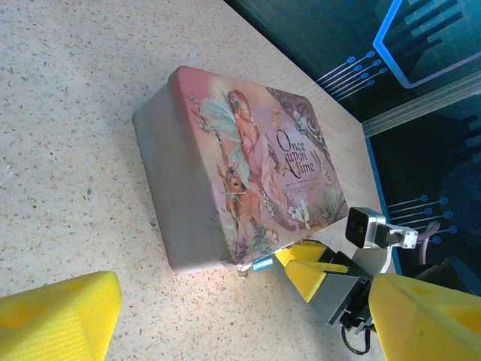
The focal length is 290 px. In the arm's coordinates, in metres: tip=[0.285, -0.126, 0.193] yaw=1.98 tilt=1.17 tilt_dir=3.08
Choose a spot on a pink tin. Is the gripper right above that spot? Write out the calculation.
Pink tin: at (244, 183)
Going straight down, the gripper lands at: (58, 312)
Gap right in the image ≈ 0.097 m
Gap up in the image ≈ 0.107 m
Image right, in the arm's axes = (cos(yaw), sin(yaw)) = (cos(1.98), sin(1.98)) = (-0.398, 0.917)
Image up, in the arm's axes = (-sin(yaw), cos(yaw)) = (-0.917, -0.398)
Move = gap right × image right + gap up × image up = 0.097 × (-0.398, 0.917) + 0.107 × (-0.917, -0.398) = (-0.137, 0.046) m
Goal = tip + move = (0.285, -0.126) + (-0.137, 0.046) = (0.148, -0.080) m
Length of the move = √((-0.137)² + 0.046²) = 0.145 m
Lined up (within 0.02 m)? 0.145 ≥ 0.02, so no
